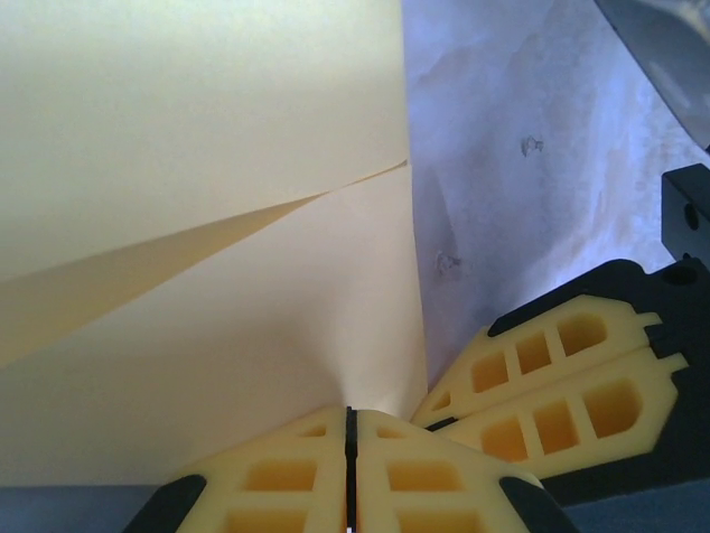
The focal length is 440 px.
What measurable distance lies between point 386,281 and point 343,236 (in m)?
0.018

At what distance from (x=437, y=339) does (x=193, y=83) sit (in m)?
0.086

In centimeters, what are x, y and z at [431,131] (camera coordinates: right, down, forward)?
(1.8, -3.1, 10.2)

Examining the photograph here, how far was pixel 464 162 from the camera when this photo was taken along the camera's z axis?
4.49 inches

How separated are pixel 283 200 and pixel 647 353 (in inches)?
2.97

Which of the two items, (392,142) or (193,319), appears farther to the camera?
(392,142)

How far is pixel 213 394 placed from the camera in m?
0.069

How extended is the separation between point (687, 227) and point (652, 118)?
0.150m

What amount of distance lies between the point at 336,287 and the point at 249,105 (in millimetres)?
36

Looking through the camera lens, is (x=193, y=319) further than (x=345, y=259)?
No

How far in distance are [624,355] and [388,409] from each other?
2.06 inches

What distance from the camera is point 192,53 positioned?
6.1 cm

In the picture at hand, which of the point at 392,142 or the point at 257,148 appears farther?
the point at 392,142

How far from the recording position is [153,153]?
0.194 ft

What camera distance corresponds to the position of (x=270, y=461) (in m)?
0.070

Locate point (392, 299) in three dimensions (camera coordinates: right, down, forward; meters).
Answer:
(0.008, 0.007, 0.100)

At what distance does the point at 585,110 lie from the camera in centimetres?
16.3

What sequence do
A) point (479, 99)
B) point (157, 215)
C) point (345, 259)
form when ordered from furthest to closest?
point (479, 99)
point (345, 259)
point (157, 215)

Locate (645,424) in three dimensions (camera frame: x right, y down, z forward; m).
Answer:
(0.051, 0.028, 0.077)

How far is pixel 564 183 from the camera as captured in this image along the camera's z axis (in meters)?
0.161

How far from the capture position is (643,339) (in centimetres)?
8.8

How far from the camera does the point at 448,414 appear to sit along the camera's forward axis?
109 mm

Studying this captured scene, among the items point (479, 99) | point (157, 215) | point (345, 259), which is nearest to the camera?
point (157, 215)
